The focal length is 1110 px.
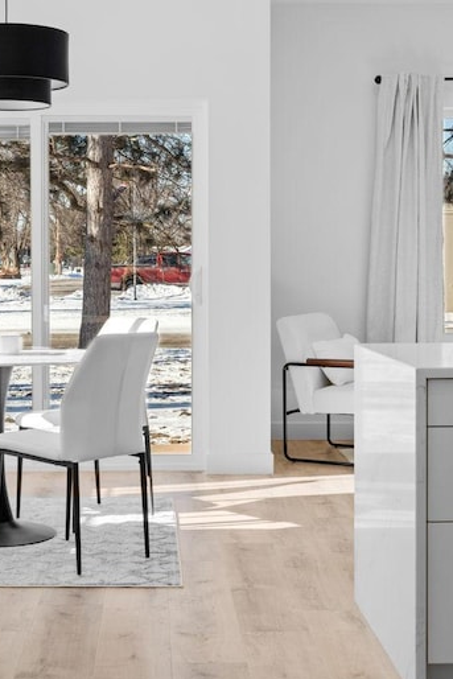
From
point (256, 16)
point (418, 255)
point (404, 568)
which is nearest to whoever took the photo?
point (404, 568)

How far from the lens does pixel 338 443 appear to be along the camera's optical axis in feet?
22.4

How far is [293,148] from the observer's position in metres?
6.99

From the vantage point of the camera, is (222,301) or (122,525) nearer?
(122,525)

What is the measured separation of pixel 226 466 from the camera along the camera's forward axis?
6004mm

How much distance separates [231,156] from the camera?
590 centimetres

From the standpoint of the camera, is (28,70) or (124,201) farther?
(124,201)

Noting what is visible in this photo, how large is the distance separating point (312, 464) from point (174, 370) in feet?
3.06

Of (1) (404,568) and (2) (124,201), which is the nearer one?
(1) (404,568)

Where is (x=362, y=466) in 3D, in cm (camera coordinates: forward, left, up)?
(357, -43, -40)

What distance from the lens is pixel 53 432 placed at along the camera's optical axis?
169 inches

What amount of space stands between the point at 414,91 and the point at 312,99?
2.04 ft

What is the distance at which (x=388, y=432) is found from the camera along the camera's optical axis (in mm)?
3198

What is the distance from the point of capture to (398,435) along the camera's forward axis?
122 inches

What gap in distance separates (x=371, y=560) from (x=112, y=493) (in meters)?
2.22

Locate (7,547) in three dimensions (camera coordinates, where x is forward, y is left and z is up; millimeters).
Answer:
(4386, 865, -820)

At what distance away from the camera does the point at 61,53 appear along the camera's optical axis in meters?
4.34

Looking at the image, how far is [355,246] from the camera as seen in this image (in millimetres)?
7057

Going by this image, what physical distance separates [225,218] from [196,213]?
7.3 inches

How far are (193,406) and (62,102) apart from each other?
5.86 ft

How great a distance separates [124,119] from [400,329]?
7.14 feet

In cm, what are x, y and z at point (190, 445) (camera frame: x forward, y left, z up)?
(613, 20, -58)

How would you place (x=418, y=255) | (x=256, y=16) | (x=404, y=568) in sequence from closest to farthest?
1. (x=404, y=568)
2. (x=256, y=16)
3. (x=418, y=255)
